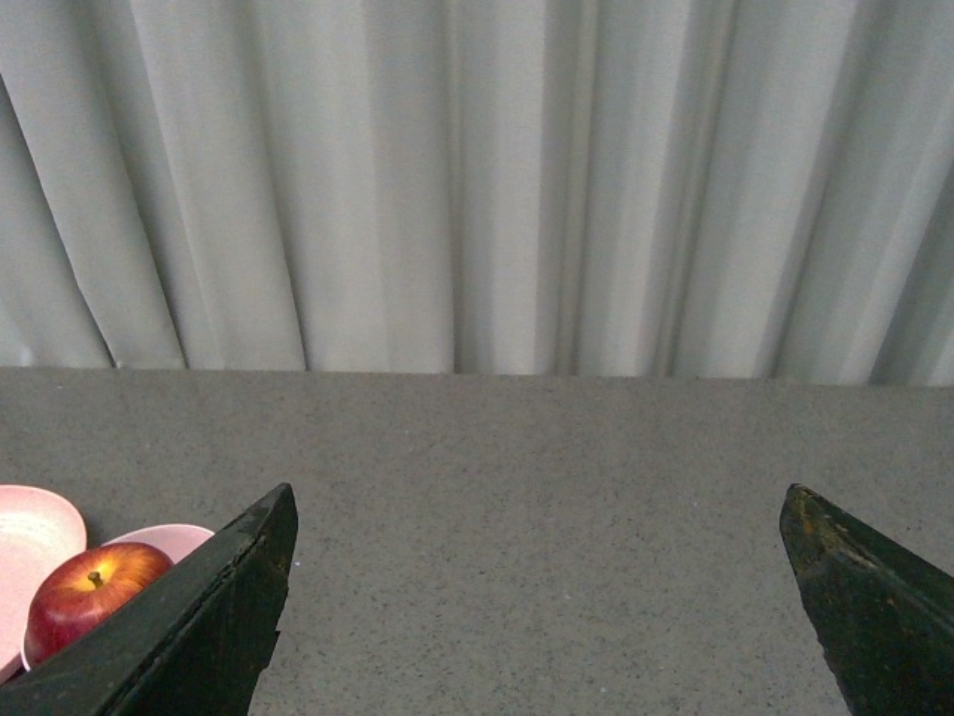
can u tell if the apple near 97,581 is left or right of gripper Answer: Left.
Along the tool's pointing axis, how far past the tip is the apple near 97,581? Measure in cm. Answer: 14.6 centimetres.
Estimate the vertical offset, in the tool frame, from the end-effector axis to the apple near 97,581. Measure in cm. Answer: Down: 19.7 centimetres.
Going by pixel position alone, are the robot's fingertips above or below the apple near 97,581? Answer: Above.
